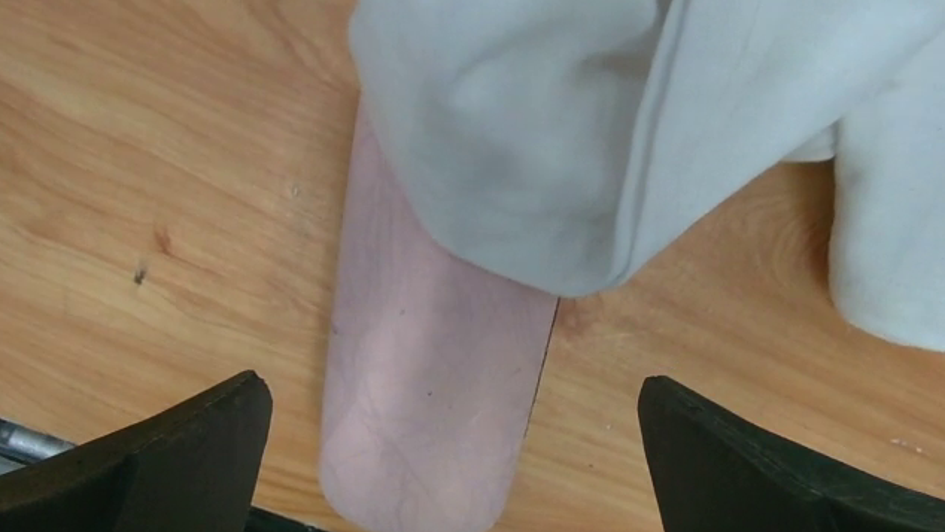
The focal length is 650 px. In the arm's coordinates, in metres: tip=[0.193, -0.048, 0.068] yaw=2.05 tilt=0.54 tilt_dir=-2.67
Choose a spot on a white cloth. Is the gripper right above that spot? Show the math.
White cloth: pixel (599, 75)
Going straight down, the gripper lands at: (454, 323)
Error right in the image ≈ 0.031 m
Error up in the image ≈ 0.068 m
Image right, in the arm's axes = (cos(yaw), sin(yaw)) = (cos(2.05), sin(2.05)) = (-0.461, 0.887)
Image up, in the arm's axes = (-sin(yaw), cos(yaw)) = (-0.887, -0.461)
Move = error right * image right + error up * image up = 0.031 * (-0.461, 0.887) + 0.068 * (-0.887, -0.461) = (-0.075, -0.004) m
Target = tip + move = (0.193, -0.048) + (-0.075, -0.004) = (0.118, -0.052) m
Length of the move = sqrt((-0.075)^2 + (-0.004)^2) = 0.075 m
Lined up (within 0.02 m)? 0.075 >= 0.02, so no
